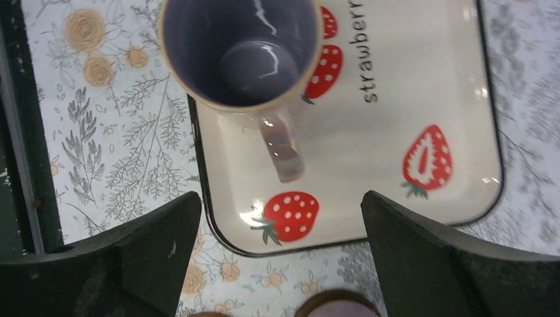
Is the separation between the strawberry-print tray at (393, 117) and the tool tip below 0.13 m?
no
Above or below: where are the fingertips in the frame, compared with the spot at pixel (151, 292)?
above
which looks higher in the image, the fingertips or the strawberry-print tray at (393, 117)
the strawberry-print tray at (393, 117)
